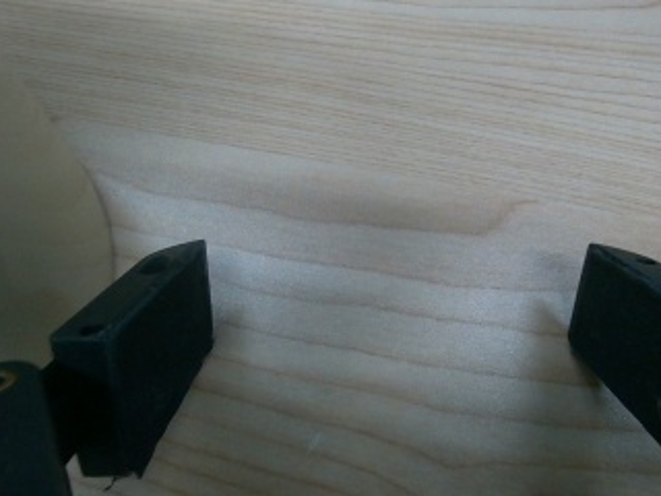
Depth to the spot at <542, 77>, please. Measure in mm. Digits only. 134
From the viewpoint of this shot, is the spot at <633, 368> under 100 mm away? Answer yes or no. yes
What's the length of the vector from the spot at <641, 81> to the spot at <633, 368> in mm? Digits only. 102
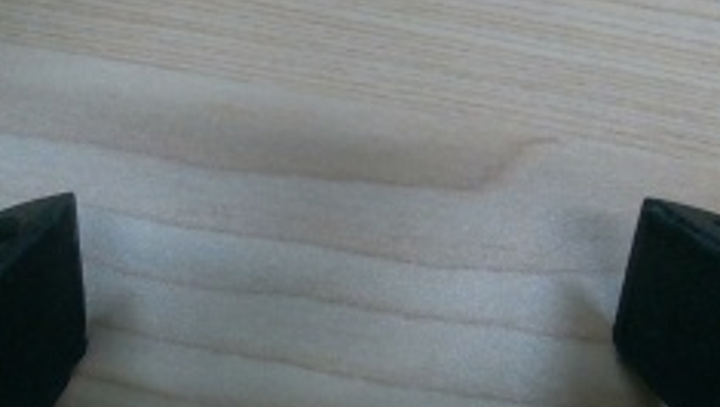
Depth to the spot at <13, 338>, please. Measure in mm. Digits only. 68
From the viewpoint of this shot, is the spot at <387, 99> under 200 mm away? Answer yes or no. yes
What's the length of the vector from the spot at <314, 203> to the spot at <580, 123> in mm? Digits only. 50
